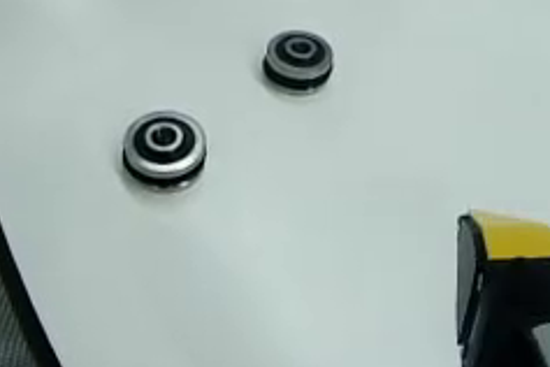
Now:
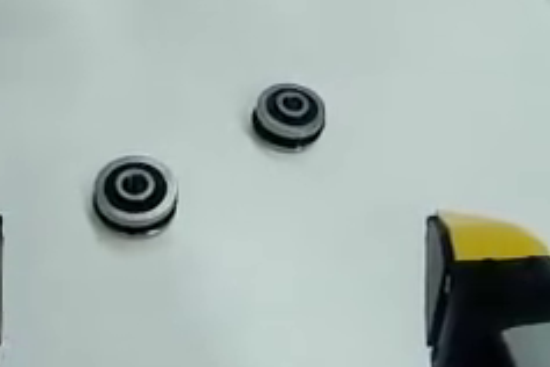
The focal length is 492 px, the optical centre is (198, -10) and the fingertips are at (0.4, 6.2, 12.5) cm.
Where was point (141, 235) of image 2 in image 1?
[174, 187]
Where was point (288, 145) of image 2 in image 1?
[301, 87]
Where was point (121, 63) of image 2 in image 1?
[128, 30]
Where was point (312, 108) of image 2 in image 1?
[319, 50]
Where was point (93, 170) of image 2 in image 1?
[120, 127]
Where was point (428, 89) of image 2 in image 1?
[424, 30]
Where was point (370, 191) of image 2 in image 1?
[387, 135]
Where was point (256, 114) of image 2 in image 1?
[266, 61]
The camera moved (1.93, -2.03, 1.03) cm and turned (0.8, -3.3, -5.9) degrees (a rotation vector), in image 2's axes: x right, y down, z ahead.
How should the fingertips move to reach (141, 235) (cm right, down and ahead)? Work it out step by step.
Same point in image 1: (174, 187)
Lens distortion: too large to triangulate
Estimated depth ≈ 22.0 cm
Right of the camera ≈ -2.8 cm
Down from the camera ≈ 12.1 cm
From the fingertips = (right, down, depth) - fingertips = (-2.8, 12.1, 22.0) - (0.4, 6.2, 12.5) = (-3.2, 5.9, 9.5) cm
If I closed now, would that point be between the fingertips? no
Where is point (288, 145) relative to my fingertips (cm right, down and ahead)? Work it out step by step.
Same point in image 1: (301, 87)
Lens distortion: too large to triangulate
Estimated depth ≈ 27.1 cm
Right of the camera ≈ 5.2 cm
Down from the camera ≈ 8.9 cm
From the fingertips = (right, down, depth) - fingertips = (5.2, 8.9, 27.1) - (0.4, 6.2, 12.5) = (4.8, 2.7, 14.6) cm
If I closed now, would that point be between the fingertips? no
